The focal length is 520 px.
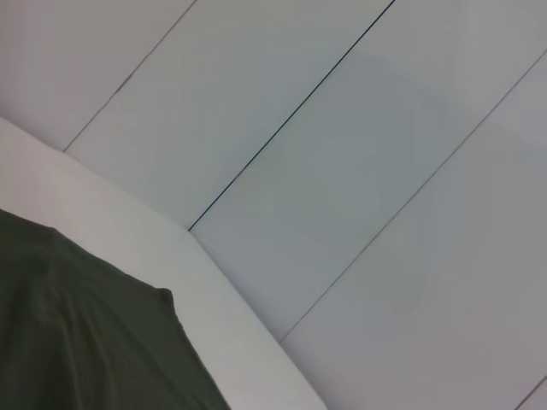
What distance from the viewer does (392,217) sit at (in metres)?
1.084

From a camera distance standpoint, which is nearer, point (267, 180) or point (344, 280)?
point (344, 280)

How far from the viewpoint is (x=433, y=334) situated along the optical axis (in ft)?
3.144

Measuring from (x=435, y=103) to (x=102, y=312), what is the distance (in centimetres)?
85.7

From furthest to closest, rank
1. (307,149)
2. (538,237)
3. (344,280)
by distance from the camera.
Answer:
(307,149), (344,280), (538,237)

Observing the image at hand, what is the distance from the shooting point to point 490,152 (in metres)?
1.039

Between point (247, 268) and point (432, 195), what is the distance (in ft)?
1.445

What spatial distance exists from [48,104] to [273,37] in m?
0.494

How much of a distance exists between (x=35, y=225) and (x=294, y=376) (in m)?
0.545

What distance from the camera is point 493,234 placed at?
977 mm

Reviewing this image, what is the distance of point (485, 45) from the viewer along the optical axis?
3.708 feet

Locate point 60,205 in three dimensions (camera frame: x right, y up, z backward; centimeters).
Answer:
(-30.2, 0.5, -76.3)

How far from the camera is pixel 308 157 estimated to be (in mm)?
1237

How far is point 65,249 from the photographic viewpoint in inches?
23.96

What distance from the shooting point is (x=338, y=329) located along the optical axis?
1.046m

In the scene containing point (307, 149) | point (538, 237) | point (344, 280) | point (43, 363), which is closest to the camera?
point (43, 363)

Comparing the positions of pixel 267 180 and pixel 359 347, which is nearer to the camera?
pixel 359 347

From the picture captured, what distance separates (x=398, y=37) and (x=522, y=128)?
14.99 inches

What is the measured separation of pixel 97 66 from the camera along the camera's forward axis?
3.171ft

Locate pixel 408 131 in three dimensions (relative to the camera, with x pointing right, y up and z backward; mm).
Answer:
(308, 170, -1139)

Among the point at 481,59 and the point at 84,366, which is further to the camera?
the point at 481,59

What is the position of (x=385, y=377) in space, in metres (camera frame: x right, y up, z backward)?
(0.218, -0.313, -0.967)

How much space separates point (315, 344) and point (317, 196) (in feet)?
1.081
